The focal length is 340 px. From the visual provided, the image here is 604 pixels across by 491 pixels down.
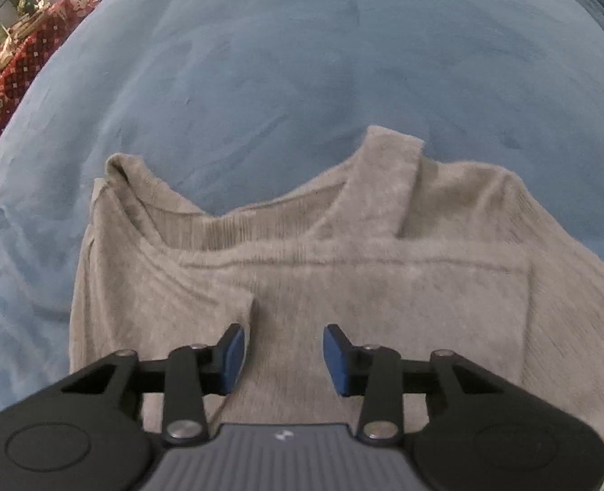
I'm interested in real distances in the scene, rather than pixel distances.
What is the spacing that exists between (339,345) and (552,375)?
0.433ft

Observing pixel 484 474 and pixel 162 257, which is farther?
pixel 162 257

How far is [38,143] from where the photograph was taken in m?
0.337

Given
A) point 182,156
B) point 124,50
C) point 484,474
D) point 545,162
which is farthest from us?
point 124,50

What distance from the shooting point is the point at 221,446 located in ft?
0.169

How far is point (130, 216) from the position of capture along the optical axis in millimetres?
258

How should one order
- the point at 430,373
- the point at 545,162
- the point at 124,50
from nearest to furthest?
the point at 430,373, the point at 545,162, the point at 124,50

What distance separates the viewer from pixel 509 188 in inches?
6.82

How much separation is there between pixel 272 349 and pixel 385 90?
0.682ft

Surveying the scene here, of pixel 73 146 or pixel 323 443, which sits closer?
pixel 323 443

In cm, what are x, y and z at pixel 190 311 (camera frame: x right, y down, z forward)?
(-7.3, 4.3, 20.8)

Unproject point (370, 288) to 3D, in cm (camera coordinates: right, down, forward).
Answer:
(3.8, 2.4, 18.4)

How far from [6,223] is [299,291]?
380 mm

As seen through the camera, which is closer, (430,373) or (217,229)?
(430,373)

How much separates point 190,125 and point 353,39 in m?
0.174

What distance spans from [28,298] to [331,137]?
0.302 metres

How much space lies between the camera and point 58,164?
0.315 meters

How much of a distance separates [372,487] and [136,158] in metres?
0.298

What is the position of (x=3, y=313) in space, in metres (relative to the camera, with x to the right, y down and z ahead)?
(-0.311, 0.068, 0.240)

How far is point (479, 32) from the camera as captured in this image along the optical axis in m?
0.226

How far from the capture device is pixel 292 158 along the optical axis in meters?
0.240

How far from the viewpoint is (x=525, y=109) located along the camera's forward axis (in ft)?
0.638

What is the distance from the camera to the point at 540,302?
5.85 inches
